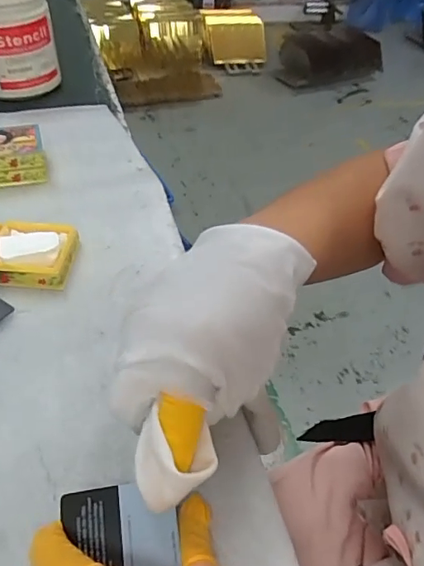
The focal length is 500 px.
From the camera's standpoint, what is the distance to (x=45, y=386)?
0.301 meters

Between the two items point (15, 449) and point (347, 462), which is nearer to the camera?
point (15, 449)

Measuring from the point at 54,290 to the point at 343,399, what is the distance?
1028mm

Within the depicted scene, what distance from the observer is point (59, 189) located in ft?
1.437

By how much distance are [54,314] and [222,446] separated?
0.502 feet

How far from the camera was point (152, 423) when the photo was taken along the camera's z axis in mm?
225

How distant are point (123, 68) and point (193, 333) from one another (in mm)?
2386

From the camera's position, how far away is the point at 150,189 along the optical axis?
448mm

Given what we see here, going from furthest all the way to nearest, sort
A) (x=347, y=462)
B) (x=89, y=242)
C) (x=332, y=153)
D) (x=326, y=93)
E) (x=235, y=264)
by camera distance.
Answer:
(x=326, y=93) → (x=332, y=153) → (x=347, y=462) → (x=89, y=242) → (x=235, y=264)

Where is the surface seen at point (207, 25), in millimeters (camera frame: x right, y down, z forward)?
(-16, -1184, 2440)

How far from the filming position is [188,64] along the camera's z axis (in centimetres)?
250.4

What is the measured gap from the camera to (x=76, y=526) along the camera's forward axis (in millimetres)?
224

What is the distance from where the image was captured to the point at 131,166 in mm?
477

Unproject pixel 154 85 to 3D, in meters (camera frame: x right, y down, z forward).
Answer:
(-0.240, -0.829, 2.218)

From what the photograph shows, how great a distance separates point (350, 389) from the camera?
125.6 centimetres

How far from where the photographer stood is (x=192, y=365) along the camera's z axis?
0.216m

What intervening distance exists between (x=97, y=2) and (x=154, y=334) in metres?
2.522

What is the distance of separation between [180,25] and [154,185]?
2.205m

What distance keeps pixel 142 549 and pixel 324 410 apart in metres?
1.066

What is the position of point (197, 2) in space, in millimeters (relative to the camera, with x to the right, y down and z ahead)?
(-70, -1373, 2608)

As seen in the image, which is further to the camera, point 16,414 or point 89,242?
point 89,242

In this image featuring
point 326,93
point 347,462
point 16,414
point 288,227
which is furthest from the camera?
point 326,93

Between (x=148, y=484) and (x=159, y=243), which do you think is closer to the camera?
(x=148, y=484)
